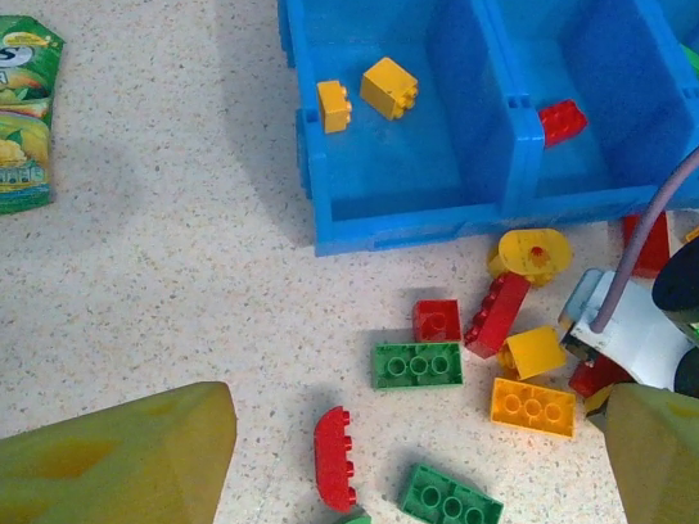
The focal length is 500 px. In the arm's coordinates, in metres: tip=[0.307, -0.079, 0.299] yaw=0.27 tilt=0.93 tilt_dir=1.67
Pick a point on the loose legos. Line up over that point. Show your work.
Loose legos: at (418, 365)
Spot straight below the gripper: (332, 444)
Error right in the image ≈ 0.060 m
Error up in the image ≈ 0.057 m
Image right, in the arm's axes = (cos(yaw), sin(yaw)) = (cos(0.27), sin(0.27)) = (0.964, 0.267)
Image up, in the arm's axes = (-sin(yaw), cos(yaw)) = (-0.267, 0.964)
Move = error right × image right + error up × image up = 0.060 × (0.964, 0.267) + 0.057 × (-0.267, 0.964) = (0.043, 0.071) m
Goal = tip + move = (0.307, -0.079) + (0.043, 0.071) = (0.350, -0.008) m
Length of the move = √(0.043² + 0.071²) = 0.083 m
Lined up already (within 0.02 m)? 0.083 ≥ 0.02, so no
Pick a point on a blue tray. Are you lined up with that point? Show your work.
Blue tray: at (411, 221)
Spot straight below the gripper: (332, 444)
Error right in the image ≈ 0.044 m
Error up in the image ≈ 0.152 m
Image right, in the arm's axes = (cos(yaw), sin(yaw)) = (cos(0.27), sin(0.27)) = (0.964, 0.267)
Image up, in the arm's axes = (-sin(yaw), cos(yaw)) = (-0.267, 0.964)
Move = error right × image right + error up × image up = 0.044 × (0.964, 0.267) + 0.152 × (-0.267, 0.964) = (0.002, 0.158) m
Goal = tip + move = (0.307, -0.079) + (0.002, 0.158) = (0.309, 0.079) m
Length of the move = √(0.002² + 0.158²) = 0.158 m
Lined up (within 0.02 m)? 0.158 ≥ 0.02, so no
